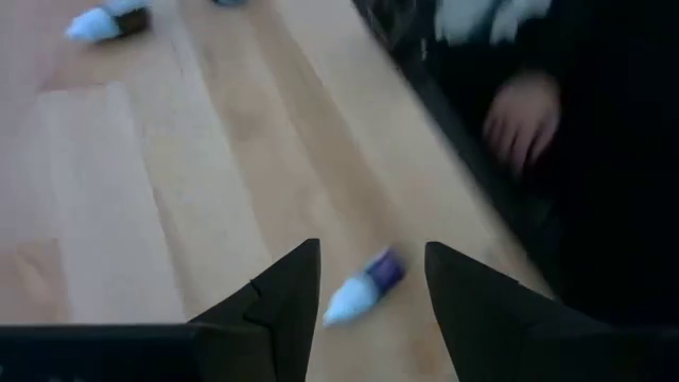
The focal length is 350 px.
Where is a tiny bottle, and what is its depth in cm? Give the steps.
Pixel: (362, 287)
Edge pixels: (322, 323), (403, 259)
Apparent span = √((403 − 322)² + (323 − 259)²) = 103 px
Real span ≈ 5.2 cm
Depth = focal length × real span ÷ apparent span = 350 × 5.2 ÷ 103 = 17.7 cm
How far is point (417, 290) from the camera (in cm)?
18.8
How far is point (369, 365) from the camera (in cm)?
16.6
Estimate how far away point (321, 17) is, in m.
0.275
